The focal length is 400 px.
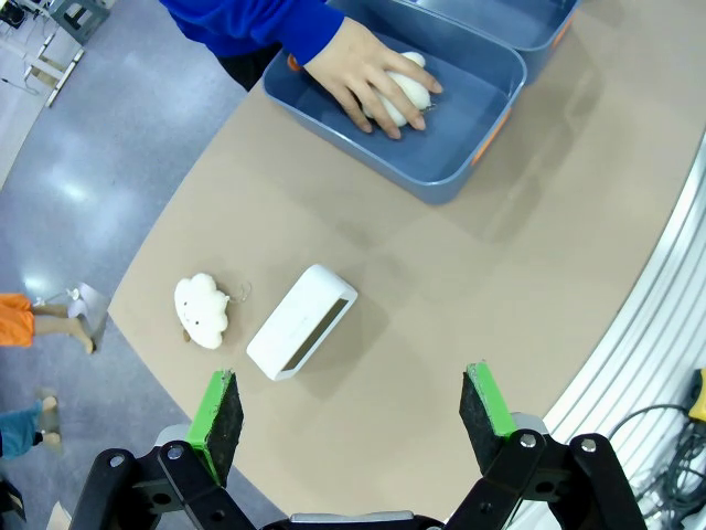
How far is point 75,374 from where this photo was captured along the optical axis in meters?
1.793

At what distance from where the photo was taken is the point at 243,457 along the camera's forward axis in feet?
1.626

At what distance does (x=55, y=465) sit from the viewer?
1.806 metres

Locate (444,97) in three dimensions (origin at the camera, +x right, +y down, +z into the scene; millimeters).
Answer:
(118, -223, 474)

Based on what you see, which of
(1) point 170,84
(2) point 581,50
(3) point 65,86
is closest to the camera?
(2) point 581,50

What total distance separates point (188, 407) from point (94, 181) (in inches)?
78.55

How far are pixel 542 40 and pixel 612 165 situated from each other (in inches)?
7.88

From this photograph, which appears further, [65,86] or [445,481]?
[65,86]

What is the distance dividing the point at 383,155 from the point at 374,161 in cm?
7.0

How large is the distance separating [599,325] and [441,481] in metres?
0.263

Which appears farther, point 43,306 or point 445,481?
point 43,306

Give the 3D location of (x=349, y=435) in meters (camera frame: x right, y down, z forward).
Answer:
(-0.004, 0.201, 0.463)

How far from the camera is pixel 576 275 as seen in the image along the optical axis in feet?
1.367

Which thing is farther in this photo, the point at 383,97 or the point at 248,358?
the point at 248,358

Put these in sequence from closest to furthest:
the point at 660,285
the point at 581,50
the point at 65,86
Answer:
the point at 581,50
the point at 660,285
the point at 65,86

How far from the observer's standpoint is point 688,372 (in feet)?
1.547

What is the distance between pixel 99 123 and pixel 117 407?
165.9 centimetres

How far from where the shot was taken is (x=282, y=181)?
0.529m

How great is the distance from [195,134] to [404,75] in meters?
1.607

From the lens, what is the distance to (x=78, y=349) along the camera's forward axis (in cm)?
180.1

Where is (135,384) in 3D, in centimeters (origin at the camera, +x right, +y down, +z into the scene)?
(-103.6, 54.1, 166.7)

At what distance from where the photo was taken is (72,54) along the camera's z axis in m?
2.248

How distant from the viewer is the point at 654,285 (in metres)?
0.508
